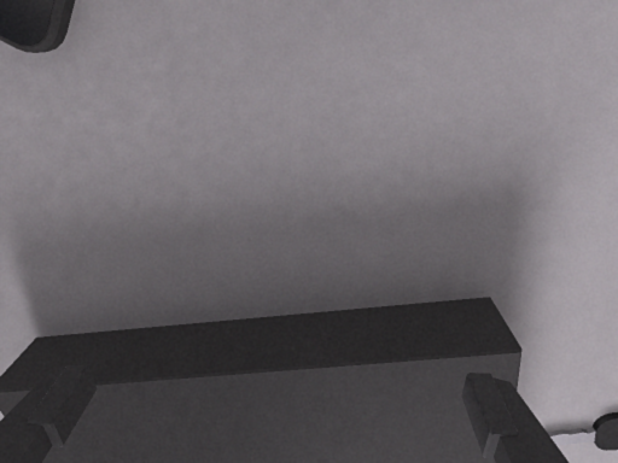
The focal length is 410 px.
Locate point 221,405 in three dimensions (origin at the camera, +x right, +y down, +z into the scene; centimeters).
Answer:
(-3.2, 6.4, 15.1)

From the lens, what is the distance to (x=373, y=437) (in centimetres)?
15.6

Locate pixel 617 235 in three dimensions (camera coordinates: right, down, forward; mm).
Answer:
(112, 2, 149)

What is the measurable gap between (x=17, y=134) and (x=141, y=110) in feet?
0.147

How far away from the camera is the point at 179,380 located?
14.6cm

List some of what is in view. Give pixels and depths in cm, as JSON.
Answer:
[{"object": "key", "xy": [596, 434], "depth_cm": 19.1}]

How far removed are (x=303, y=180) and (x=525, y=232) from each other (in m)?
0.083

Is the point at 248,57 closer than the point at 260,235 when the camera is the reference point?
Yes

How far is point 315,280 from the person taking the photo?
0.531ft

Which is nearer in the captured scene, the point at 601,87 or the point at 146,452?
the point at 601,87

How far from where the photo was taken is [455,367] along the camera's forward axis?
0.139m

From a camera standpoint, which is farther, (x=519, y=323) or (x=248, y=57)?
(x=519, y=323)

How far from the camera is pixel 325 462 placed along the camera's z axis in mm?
164

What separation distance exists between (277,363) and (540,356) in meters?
0.114

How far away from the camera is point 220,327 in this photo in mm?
168

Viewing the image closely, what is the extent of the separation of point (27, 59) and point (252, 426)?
0.481 feet

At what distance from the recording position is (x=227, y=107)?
133 millimetres

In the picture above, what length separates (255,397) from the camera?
14.9cm
